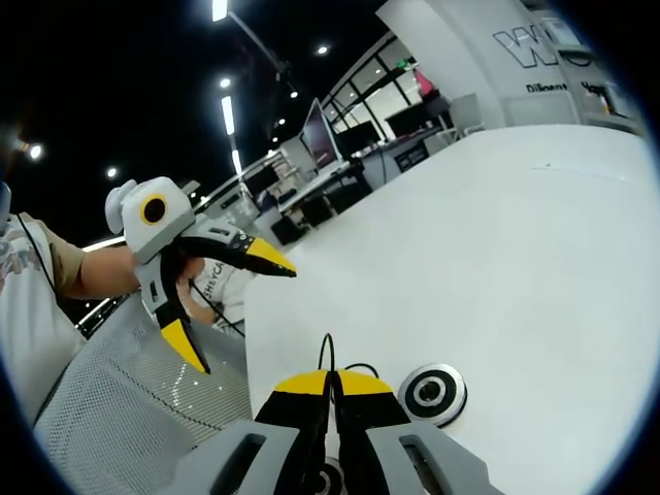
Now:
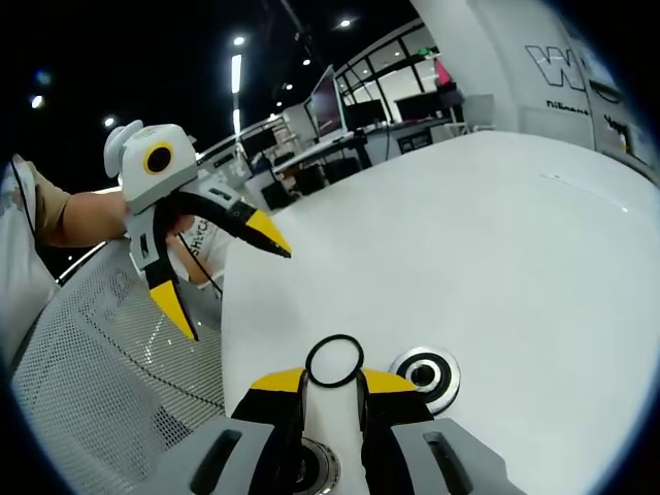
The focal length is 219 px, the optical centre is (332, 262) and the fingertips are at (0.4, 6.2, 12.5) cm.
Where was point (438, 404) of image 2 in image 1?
[443, 416]
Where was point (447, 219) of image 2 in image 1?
[448, 234]
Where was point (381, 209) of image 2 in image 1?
[387, 234]
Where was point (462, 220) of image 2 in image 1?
[463, 232]
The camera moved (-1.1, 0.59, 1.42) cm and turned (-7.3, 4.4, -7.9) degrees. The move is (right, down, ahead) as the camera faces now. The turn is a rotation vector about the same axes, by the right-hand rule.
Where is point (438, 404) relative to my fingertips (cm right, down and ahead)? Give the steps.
Match in image 1: (443, 416)
Lens distortion: noticeable, but triangulation still works here
Without the rotation = (443, 416) rotated by (7.3, -4.4, 7.9) degrees = (397, 385)
Parallax in x = 397 - 438 = -41 px
Pixels from centre = 397 - 332 = 65 px
Depth = (focal length * move right - pixels from centre * move ahead) / parallax = (219 * (-1.1) - 65 * 1.42) / (-41) = (-240.9 - 92.3) / (-41) = -333.2 / (-41) = 8.1 cm
Right of the camera ~ 5.2 cm
Down from the camera ~ 7.0 cm
From the fingertips = (right, down, depth) - fingertips = (5.2, 7.0, 8.1) - (0.4, 6.2, 12.5) = (4.8, 0.8, -4.4) cm
Is that point where the fingertips would close? maybe
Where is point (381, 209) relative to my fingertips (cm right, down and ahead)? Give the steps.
Match in image 1: (387, 234)
Lens distortion: small
Without the rotation = (387, 234) rotated by (7.3, -4.4, 7.9) degrees = (376, 213)
Parallax in x = 376 - 381 = -5 px, too small to triangulate
Depth by eye ~ 33.0 cm
Right of the camera ~ 7.6 cm
Down from the camera ~ -8.2 cm
From the fingertips = (right, down, depth) - fingertips = (7.6, -8.2, 33.0) - (0.4, 6.2, 12.5) = (7.2, -14.4, 20.5) cm
Is that point where the fingertips would close? no
